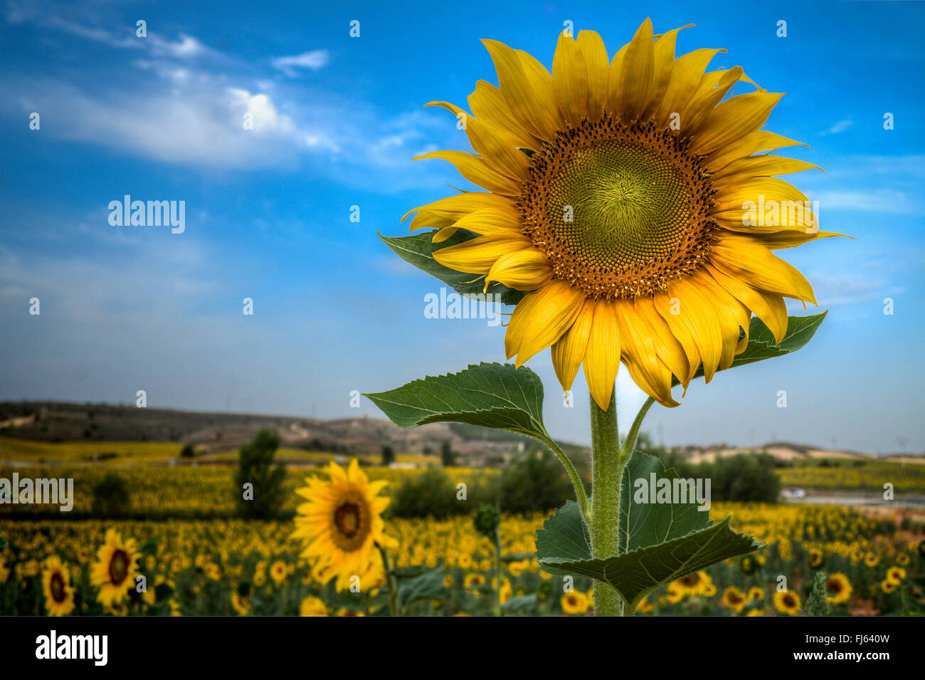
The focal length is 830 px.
The sunflower center disc at <619, 208> is approximately 4.6 in in width.
The physical width of the sunflower at <625, 211> comes out to 9.2 in.
As the crow flies, the sunflower center disc at <619, 208> to the sunflower stem at <605, 500> is 7.1 in.
